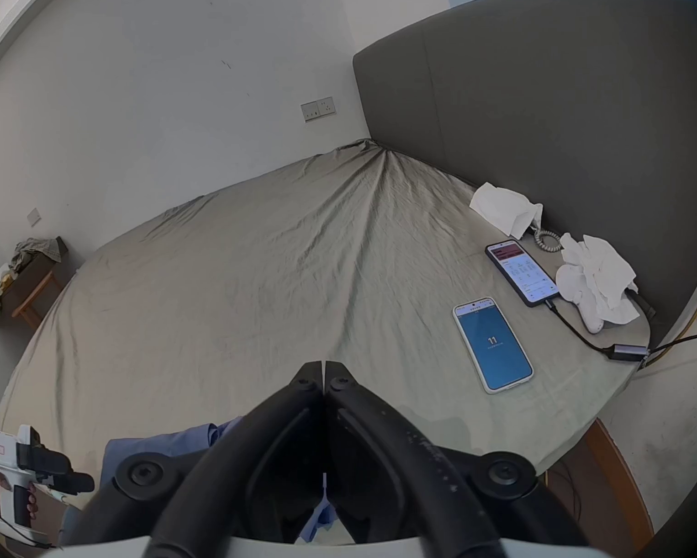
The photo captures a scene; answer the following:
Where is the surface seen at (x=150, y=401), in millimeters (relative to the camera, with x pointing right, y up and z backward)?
(-353, -237, -349)

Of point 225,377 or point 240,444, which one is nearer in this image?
point 240,444

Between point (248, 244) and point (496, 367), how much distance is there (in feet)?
2.172

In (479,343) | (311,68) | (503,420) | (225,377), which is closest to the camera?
(503,420)

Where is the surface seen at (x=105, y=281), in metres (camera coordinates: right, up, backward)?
(-1.012, -0.044, -0.768)

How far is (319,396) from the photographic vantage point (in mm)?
86

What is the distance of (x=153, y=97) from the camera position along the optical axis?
85.4 cm

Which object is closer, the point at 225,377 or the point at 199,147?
the point at 225,377

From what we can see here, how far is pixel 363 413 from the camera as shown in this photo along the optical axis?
7.3 cm

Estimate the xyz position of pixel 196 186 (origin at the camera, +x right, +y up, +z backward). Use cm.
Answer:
(-85.7, 50.8, -122.6)

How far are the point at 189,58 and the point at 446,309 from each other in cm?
154.1

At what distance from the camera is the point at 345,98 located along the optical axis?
1.168 m

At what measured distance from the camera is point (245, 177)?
1289mm

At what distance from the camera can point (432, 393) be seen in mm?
305

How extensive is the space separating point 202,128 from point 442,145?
3.877 feet

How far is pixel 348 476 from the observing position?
7.7cm

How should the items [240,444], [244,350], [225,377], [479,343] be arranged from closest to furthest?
[240,444]
[479,343]
[225,377]
[244,350]

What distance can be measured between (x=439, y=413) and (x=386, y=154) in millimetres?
1064

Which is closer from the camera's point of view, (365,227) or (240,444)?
(240,444)

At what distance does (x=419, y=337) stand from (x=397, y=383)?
0.263 ft

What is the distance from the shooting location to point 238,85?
981 millimetres

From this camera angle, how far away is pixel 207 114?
1021 mm

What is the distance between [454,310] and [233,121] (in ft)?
4.420
